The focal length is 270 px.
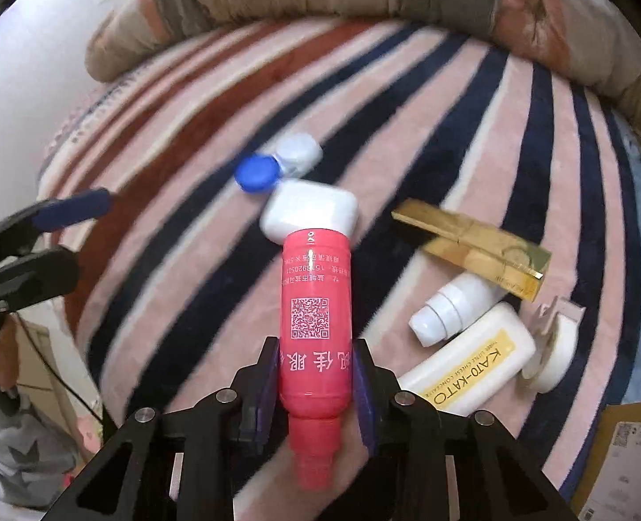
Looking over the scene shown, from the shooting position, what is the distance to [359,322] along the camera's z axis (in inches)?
5.42

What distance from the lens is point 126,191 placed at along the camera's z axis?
220mm

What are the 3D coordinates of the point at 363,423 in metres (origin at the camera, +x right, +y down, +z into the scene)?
(0.015, 0.054, 0.078)

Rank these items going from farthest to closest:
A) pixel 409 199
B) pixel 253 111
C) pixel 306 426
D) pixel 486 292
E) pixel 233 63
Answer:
1. pixel 233 63
2. pixel 253 111
3. pixel 409 199
4. pixel 486 292
5. pixel 306 426

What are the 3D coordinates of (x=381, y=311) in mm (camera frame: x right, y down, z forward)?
(32, 26, 138)

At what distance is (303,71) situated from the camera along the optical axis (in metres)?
0.256

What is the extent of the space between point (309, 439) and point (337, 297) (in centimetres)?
6.1

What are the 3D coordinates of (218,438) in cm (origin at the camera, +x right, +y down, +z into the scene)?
(-2.7, 4.7, 5.7)

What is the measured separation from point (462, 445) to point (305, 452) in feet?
0.213

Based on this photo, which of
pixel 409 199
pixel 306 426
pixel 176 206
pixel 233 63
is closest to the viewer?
pixel 306 426

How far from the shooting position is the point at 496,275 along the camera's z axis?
0.105 m

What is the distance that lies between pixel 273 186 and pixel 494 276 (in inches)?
5.54

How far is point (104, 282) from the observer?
17.9 cm

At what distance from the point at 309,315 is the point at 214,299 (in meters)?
0.078

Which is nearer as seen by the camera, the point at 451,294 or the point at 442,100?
the point at 451,294

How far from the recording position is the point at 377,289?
0.469ft

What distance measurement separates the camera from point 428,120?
7.53 inches

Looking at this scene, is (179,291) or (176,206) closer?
(179,291)

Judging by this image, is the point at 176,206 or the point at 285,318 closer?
the point at 285,318

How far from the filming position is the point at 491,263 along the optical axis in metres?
0.104

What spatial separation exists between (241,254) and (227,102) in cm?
19.7

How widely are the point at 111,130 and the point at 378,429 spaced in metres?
0.508

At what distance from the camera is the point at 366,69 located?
0.794 ft
